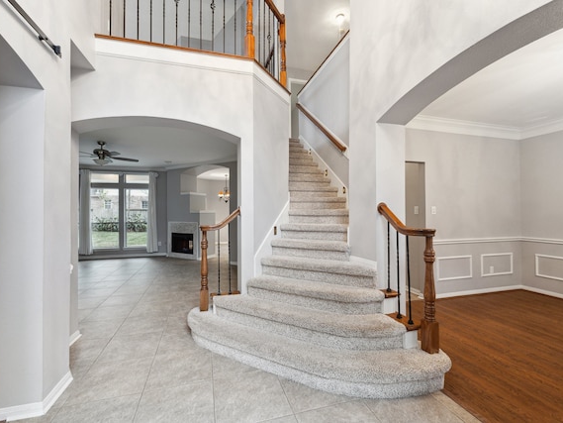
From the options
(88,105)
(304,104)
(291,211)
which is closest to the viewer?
(88,105)

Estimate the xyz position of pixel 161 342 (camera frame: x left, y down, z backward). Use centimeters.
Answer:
(118, 128, -249)

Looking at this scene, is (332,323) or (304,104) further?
(304,104)

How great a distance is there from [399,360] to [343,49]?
13.2 feet

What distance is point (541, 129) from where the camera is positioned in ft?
13.9

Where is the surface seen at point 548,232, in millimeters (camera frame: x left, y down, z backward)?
(-4173, 327, -4204)

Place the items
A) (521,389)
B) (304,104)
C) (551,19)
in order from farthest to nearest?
(304,104)
(521,389)
(551,19)

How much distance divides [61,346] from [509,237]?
6.01 metres

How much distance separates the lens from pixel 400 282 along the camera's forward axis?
2.46m

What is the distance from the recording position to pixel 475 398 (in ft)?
6.01

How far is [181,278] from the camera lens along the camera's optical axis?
4.94 meters

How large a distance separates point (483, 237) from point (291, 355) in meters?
3.99

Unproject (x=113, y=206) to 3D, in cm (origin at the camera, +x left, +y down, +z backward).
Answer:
(505, -15, -755)

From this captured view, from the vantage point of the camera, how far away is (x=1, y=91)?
1539 millimetres

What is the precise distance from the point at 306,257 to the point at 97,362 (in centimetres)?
222

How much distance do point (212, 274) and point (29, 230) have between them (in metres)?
3.77

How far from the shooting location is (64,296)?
1.85 meters

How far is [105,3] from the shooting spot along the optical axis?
3081 millimetres

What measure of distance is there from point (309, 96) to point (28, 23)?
4.57 metres

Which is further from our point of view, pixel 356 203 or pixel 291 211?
pixel 291 211

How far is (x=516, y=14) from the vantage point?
4.37ft

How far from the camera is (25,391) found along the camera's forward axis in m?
1.57

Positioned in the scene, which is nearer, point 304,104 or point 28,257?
point 28,257
